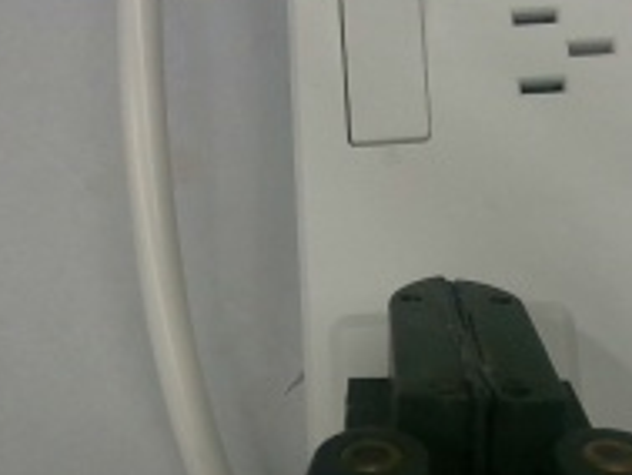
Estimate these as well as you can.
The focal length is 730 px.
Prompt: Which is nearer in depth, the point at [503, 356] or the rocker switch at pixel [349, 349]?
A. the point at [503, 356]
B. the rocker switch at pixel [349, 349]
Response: A. the point at [503, 356]

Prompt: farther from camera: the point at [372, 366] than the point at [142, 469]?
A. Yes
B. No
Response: B. No

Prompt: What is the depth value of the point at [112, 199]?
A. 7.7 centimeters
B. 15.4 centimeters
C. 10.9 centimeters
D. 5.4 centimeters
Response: B. 15.4 centimeters

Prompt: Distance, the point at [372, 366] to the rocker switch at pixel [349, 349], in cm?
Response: 0.8 centimeters

